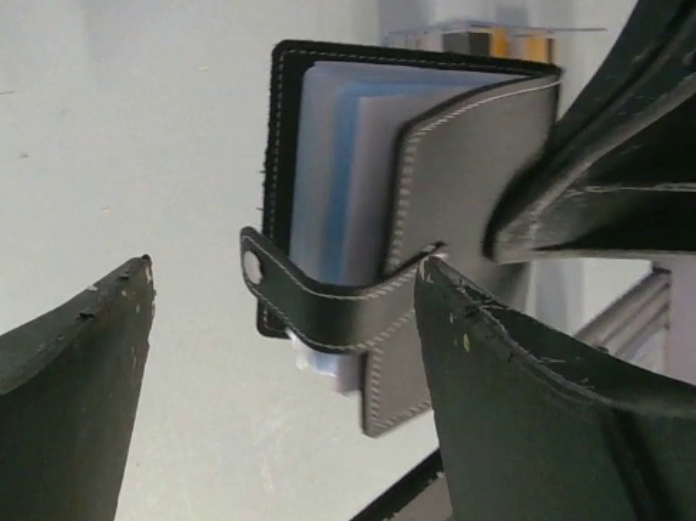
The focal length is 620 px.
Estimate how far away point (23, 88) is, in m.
0.251
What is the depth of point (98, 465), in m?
0.106
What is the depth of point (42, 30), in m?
0.254
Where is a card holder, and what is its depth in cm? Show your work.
Position in the image: (469, 145)
Edge pixels: (362, 392), (418, 52)
Span in the image = sqrt((418 - 362)^2 + (392 - 52)^2) = 345 px
Real span ≈ 10.1 cm
Distance = focal length * real span / span in the image = 620 * 10.1 / 345 = 18.2 cm
